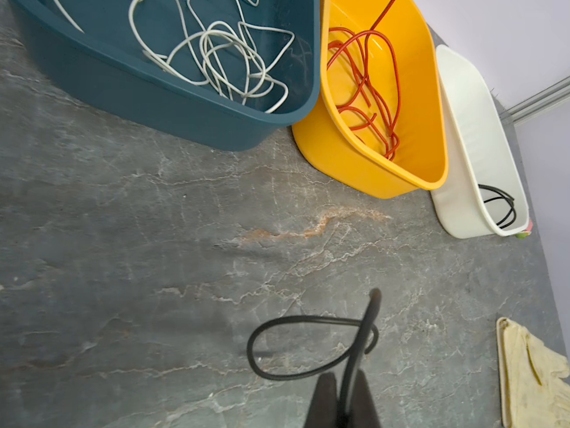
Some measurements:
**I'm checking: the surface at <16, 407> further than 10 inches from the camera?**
Nope.

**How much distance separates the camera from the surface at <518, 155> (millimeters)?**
623

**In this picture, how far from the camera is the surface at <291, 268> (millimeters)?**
233

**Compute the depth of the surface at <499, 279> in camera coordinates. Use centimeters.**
40.8

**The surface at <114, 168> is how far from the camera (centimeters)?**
19.5

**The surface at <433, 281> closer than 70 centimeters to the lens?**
Yep.

